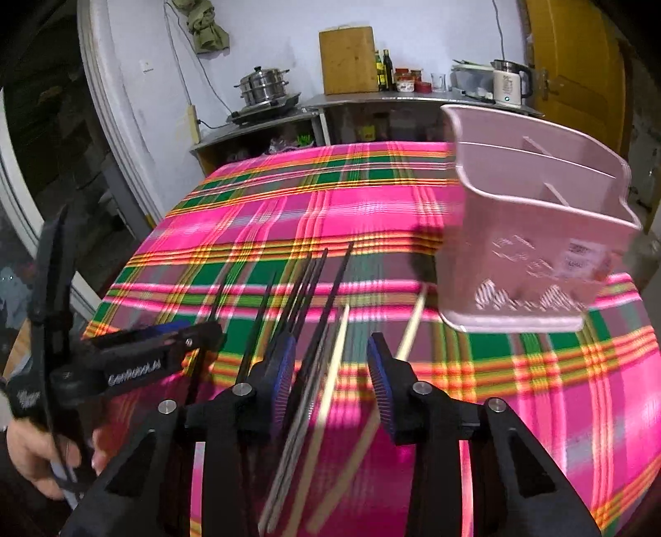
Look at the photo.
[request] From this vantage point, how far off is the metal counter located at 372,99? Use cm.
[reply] Approximately 90 centimetres
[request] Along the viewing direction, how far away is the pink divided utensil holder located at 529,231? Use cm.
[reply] Approximately 10 centimetres
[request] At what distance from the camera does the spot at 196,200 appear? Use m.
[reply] Approximately 0.45 metres
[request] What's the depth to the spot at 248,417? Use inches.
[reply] Approximately 3 inches
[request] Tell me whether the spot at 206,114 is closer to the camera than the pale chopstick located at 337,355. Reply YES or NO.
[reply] NO
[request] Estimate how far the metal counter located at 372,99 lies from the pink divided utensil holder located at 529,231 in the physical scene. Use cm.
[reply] Approximately 110 centimetres
